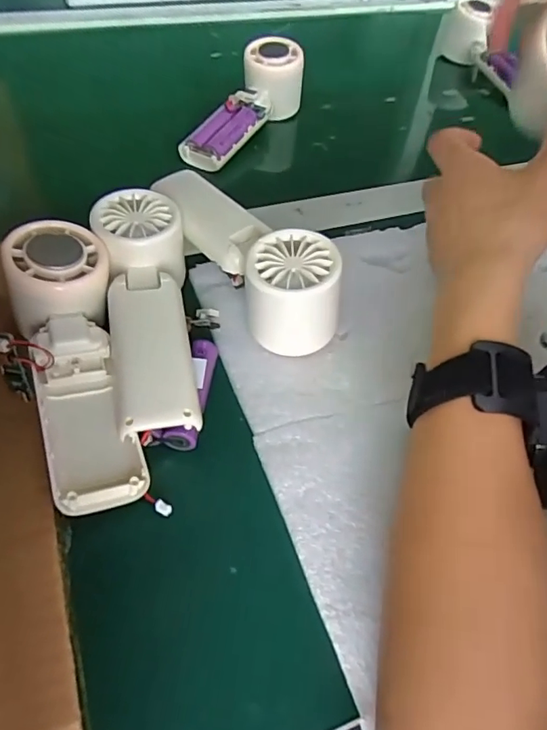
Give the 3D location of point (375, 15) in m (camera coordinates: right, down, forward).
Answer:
(0.145, -0.497, 0.746)

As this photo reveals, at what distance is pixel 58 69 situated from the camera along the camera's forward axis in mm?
604

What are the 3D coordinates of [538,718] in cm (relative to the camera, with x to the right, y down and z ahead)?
(8.2, 10.9, 16.2)

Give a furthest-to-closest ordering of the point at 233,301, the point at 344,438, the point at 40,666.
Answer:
1. the point at 233,301
2. the point at 344,438
3. the point at 40,666

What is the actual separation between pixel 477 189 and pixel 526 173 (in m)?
0.03

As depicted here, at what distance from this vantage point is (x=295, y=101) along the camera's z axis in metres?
0.52

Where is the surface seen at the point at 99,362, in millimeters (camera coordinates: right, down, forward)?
(-97, -1, 293)

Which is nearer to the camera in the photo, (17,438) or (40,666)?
(40,666)

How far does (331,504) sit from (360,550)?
0.084 ft

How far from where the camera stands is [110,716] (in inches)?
8.16

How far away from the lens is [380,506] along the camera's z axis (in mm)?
260

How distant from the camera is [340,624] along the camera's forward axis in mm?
233

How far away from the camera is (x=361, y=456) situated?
27.7 cm

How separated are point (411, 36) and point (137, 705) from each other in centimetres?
88.2

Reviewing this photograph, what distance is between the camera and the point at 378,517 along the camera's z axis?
25.8 centimetres

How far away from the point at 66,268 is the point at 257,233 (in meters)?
0.11

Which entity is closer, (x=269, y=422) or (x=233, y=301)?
(x=269, y=422)

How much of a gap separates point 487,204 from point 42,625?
0.960 feet

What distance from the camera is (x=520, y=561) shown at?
197mm

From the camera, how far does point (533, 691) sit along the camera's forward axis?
0.17 meters

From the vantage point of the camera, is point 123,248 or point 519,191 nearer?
point 519,191

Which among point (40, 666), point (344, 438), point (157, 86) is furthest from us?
point (157, 86)

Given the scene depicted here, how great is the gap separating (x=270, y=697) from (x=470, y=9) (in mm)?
715
